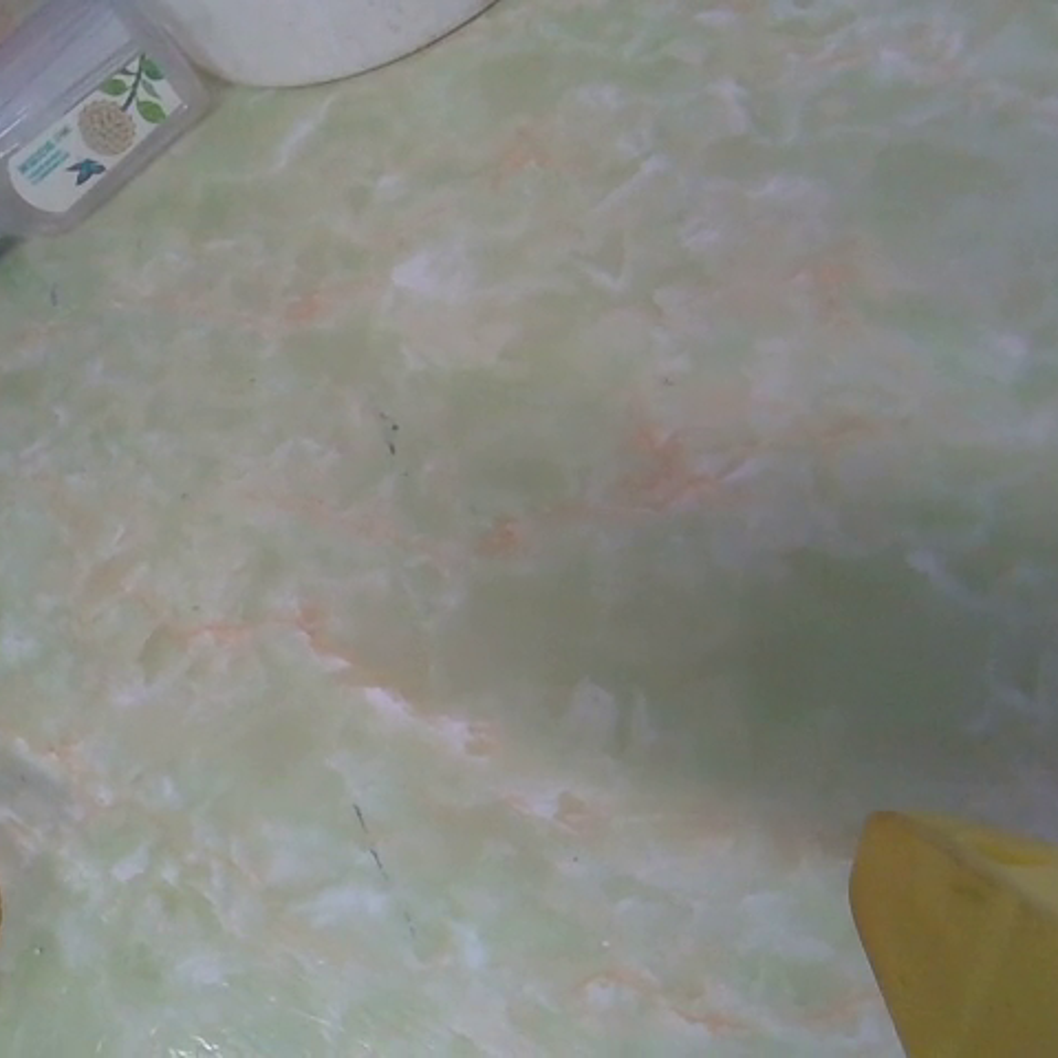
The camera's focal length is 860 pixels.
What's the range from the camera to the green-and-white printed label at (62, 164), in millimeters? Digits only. 354
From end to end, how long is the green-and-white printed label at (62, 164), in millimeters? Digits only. 76
